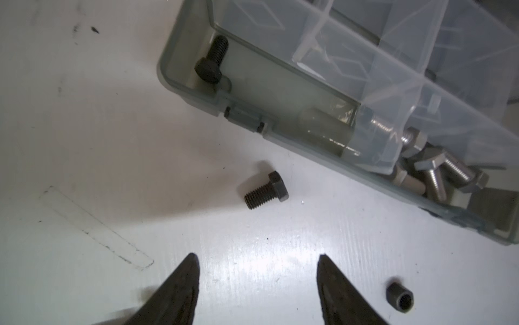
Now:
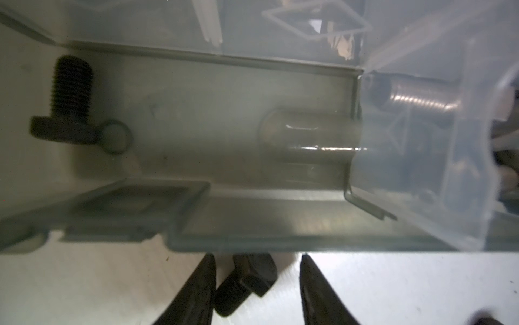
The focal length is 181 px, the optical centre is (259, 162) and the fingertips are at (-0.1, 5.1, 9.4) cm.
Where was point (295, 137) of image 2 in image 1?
[316, 125]
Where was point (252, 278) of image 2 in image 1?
[280, 185]
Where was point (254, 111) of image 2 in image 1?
[299, 102]
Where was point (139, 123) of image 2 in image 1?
[238, 83]
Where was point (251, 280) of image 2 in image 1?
[280, 186]
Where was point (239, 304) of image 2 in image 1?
[263, 202]
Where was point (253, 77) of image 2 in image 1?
[303, 85]
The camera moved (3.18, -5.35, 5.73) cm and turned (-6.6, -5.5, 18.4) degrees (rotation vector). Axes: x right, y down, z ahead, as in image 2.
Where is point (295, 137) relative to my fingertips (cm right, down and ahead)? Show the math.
Match in image 1: (316, 125)
Lens distortion: small
Without the rotation = (316, 125) rotated by (6.6, 5.5, -18.4) degrees = (319, 81)
Shift in y = 81 - 137 = -56 px
Pixels from centre = 81 - 162 = -81 px
Depth = (focal length * move down - pixels from centre * move ahead) / shift = (181 * (-5.35) - (-81) * 5.73) / (-56) = (-968.35 - (-464.13)) / (-56) = -504.22 / (-56) = 9.0 cm
Right of the camera = (x - centre x) * depth / focal length = (295 - 259) * 9.0 / 181 = 1.8 cm
Down from the camera = (y - centre y) * depth / focal length = (137 - 162) * 9.0 / 181 = -1.2 cm
Offset = (right, down, depth) - fingertips = (1.8, -1.2, 9.0) - (-0.1, 5.1, 9.4) = (1.9, -6.3, -0.4) cm
Is that point where the fingertips would close? no
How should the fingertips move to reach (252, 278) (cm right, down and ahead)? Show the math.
Match in image 1: (280, 185)
Lens distortion: small
Without the rotation = (280, 185) rotated by (6.6, 5.5, -18.4) degrees = (300, 154)
Shift in y = 154 - 278 = -124 px
Pixels from centre = 154 - 162 = -8 px
Depth = (focal length * move down - pixels from centre * move ahead) / shift = (181 * (-5.35) - (-8) * 5.73) / (-124) = (-968.35 - (-45.84)) / (-124) = -922.51 / (-124) = 7.4 cm
Right of the camera ~ -0.3 cm
Down from the camera ~ 4.5 cm
Offset = (right, down, depth) - fingertips = (-0.3, 4.5, 7.4) - (-0.1, 5.1, 9.4) = (-0.2, -0.6, -2.0) cm
Is that point where the fingertips would close? maybe
